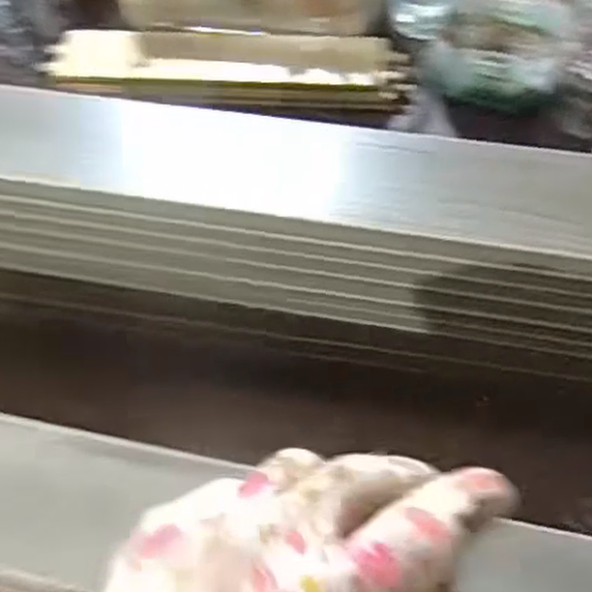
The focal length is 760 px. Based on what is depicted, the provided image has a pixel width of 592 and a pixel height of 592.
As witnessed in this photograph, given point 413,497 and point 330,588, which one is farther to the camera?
point 413,497

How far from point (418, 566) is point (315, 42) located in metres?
0.537

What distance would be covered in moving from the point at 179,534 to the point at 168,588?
0.015 metres

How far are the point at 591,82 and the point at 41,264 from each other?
1.436 ft

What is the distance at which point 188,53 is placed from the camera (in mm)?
674

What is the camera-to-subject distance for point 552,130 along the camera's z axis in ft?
2.050

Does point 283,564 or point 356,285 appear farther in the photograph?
point 356,285

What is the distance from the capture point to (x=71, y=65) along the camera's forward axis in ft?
2.238

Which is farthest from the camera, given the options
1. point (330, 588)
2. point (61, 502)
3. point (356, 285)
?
point (356, 285)

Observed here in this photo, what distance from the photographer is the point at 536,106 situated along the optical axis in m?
0.611

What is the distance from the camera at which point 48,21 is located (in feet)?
2.258

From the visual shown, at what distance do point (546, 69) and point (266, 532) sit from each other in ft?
1.658

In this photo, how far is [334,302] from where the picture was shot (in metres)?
0.469

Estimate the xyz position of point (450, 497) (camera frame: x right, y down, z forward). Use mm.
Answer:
(44, 57, 214)

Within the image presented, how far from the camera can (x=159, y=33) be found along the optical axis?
2.226 ft

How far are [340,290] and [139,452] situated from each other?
17.5 centimetres

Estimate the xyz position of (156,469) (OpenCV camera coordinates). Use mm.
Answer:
(-59, 73, 330)

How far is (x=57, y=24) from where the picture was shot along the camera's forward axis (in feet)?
2.275

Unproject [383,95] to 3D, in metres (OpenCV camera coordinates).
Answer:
(0.077, -0.176, 0.660)

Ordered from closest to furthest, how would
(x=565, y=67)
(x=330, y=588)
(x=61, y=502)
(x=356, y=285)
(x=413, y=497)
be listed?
(x=330, y=588), (x=413, y=497), (x=61, y=502), (x=356, y=285), (x=565, y=67)

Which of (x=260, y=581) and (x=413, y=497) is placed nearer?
(x=260, y=581)

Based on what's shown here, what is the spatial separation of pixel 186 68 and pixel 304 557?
55.7cm

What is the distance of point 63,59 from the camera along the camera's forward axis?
0.686m
